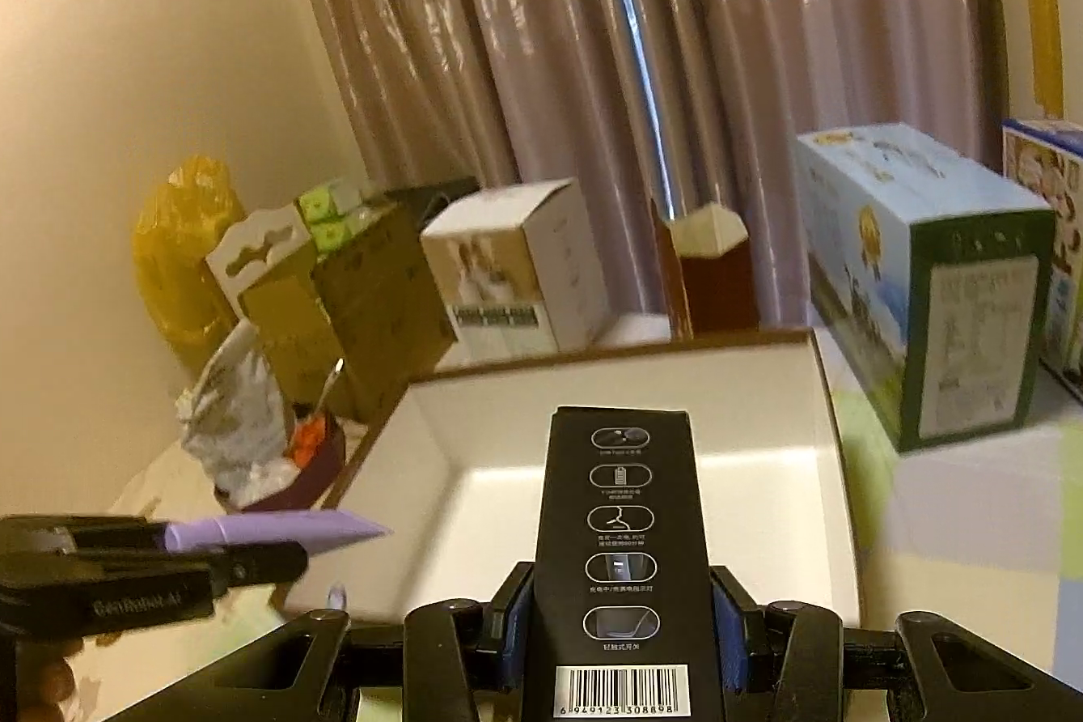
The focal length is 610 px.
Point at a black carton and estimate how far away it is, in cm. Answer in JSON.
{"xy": [620, 667], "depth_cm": 10.3}
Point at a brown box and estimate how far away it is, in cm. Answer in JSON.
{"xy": [369, 305], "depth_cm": 123.2}
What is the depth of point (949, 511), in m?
0.409
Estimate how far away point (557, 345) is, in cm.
63.6
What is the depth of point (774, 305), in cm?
153.6
